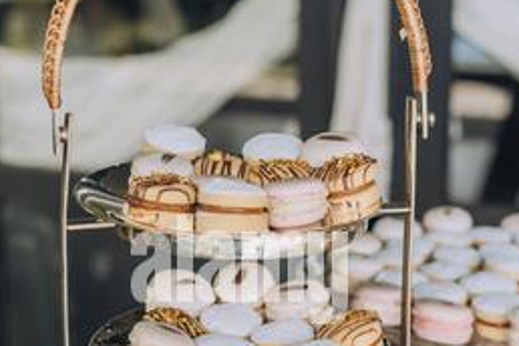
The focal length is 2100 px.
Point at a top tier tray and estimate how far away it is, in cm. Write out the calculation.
Pixel: (212, 244)
Edges: (75, 198), (349, 244)
Apparent span = √((349 − 75)² + (244 − 198)²) = 278 px
Real span ≈ 17.7 cm
Distance = focal length × real span / apparent span = 2100 × 17.7 / 278 = 133.7 cm
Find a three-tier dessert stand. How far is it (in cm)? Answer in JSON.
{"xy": [115, 218], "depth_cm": 133.4}
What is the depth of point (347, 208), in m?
1.345
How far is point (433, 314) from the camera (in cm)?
153.0
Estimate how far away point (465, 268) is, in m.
1.634
